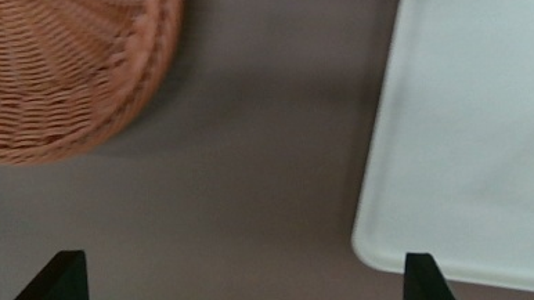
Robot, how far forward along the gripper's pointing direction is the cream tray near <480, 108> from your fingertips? 0.242 meters or so.
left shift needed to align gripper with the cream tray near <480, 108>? no
